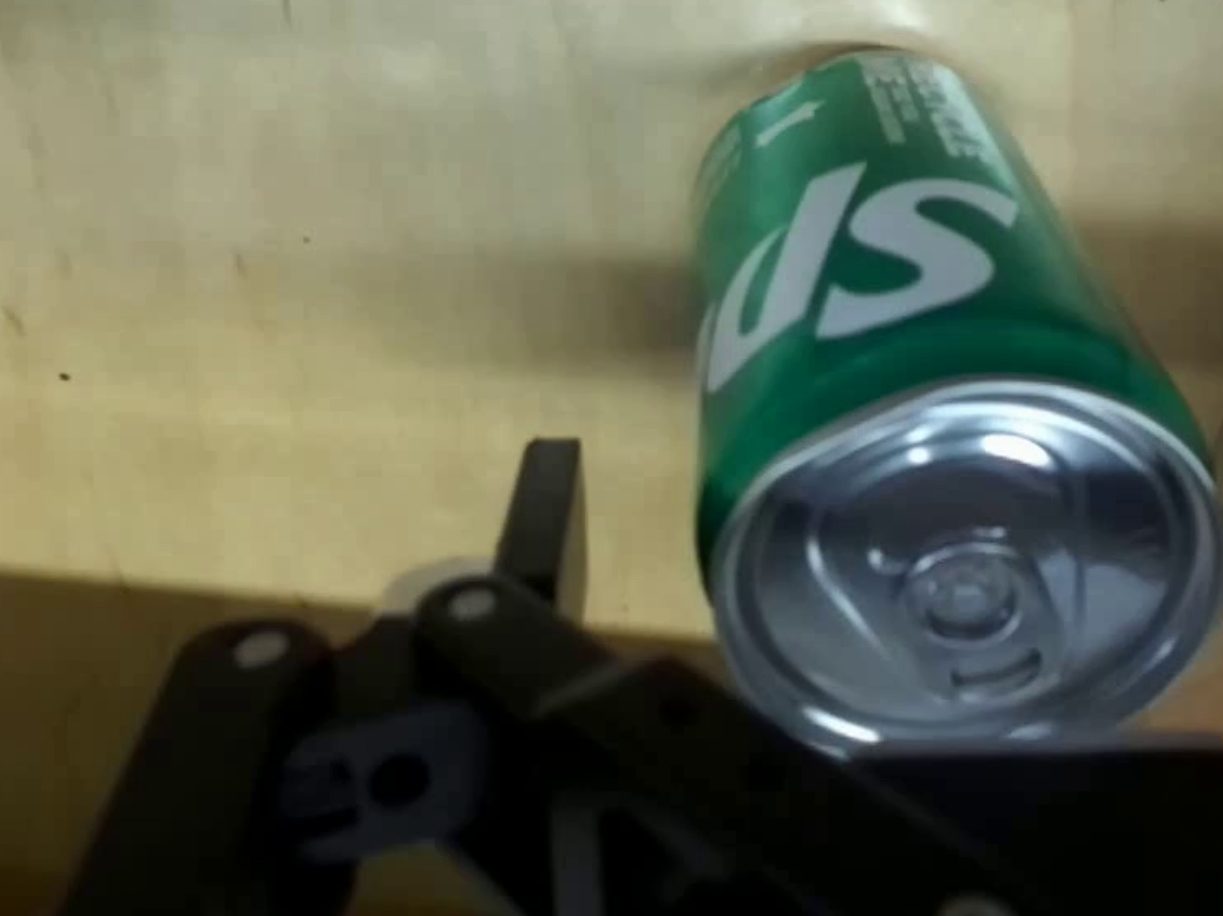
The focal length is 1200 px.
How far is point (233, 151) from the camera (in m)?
0.215
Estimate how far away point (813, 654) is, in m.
0.130
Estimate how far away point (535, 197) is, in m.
0.217
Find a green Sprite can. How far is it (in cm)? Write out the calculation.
Position in the image: (966, 557)
Opposite edges: (702, 414), (1166, 375)
Span in the image = sqrt((1166 - 702)^2 + (414 - 375)^2) = 466 px
True span ≈ 4.9 cm
Distance = focal length * true span / span in the image = 1200 * 4.9 / 466 = 12.6 cm
